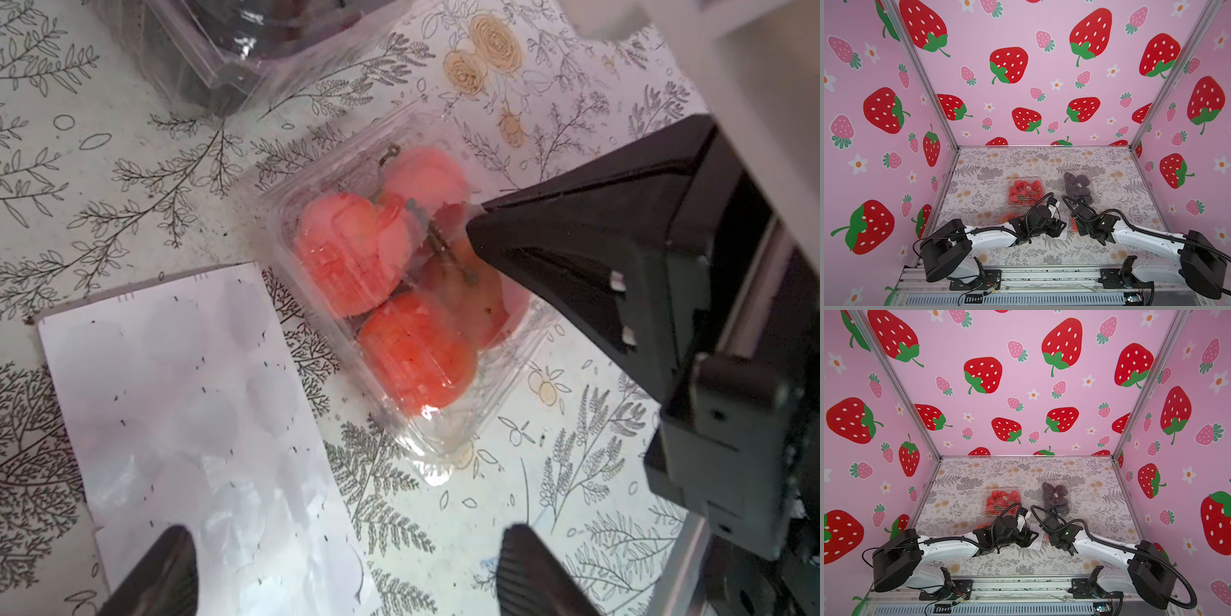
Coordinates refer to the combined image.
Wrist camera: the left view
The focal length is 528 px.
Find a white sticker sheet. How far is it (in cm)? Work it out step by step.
Position in the image: (189, 409)
Edge pixels: (93, 526), (323, 442)
Apparent span = √((323 − 93)² + (526 − 442)²) = 245 px
True span ≈ 7.2 cm
Depth = focal length × true span / apparent span = 528 × 7.2 / 245 = 15.5 cm
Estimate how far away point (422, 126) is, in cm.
25.6
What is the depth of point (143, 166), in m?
0.19
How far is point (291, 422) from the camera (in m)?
0.18
